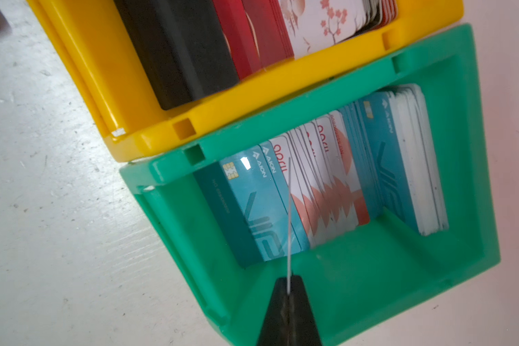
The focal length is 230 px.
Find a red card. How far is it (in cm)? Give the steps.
Location: (235, 10)
Opposite edges: (218, 17), (243, 8)
Apparent span = √((243 − 218)² + (17 − 8)²) = 27 px
True span ≈ 1.7 cm
Depth = focal length × true span / apparent span = 230 × 1.7 / 27 = 14.5 cm
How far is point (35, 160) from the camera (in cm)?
15.4
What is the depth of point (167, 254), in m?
0.18
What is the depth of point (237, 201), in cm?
17.0
